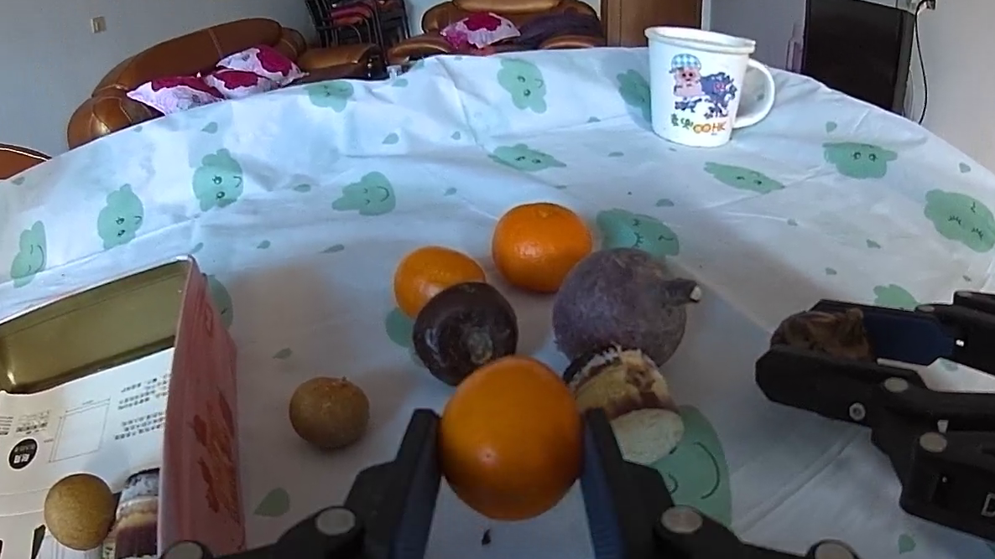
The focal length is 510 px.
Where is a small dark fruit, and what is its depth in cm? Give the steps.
Location: (465, 324)
Opposite edges: (417, 356), (509, 304)
Span in pixels = sqrt((509 - 417)^2 + (356 - 304)^2) = 106 px
Physical span ≈ 3.8 cm
Depth = focal length * physical span / span in pixels = 510 * 3.8 / 106 = 18.3 cm
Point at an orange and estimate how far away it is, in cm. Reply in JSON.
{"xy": [512, 453], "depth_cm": 10.4}
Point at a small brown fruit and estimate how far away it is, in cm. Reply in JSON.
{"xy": [330, 411], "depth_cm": 15.9}
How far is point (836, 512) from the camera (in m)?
0.133
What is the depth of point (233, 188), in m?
0.355
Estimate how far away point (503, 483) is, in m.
0.104
